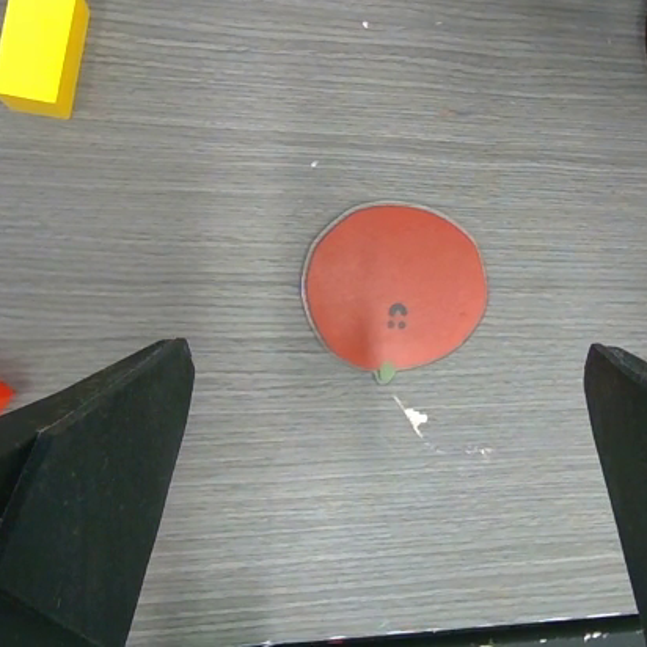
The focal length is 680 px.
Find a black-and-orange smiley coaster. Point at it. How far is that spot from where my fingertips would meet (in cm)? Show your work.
Where the fingertips would meet: pixel (384, 355), depth ≈ 14.9 cm
Black-and-orange smiley coaster: pixel (391, 274), depth ≈ 31.9 cm
Ahead = object depth − fingertip depth = 31.9 − 14.9 = 17.0 cm
Right of the fingertips ≈ 0.0 cm
Down from the fingertips ≈ -1.7 cm
Straight-line distance = √(ahead² + right² + down²) = √(17.0² + 0.0² + (-1.7)²) = 17.1 cm
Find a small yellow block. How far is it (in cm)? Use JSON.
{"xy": [35, 73], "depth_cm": 26.8}
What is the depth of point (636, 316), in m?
0.35
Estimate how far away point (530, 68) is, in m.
0.34
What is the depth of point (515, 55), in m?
0.34
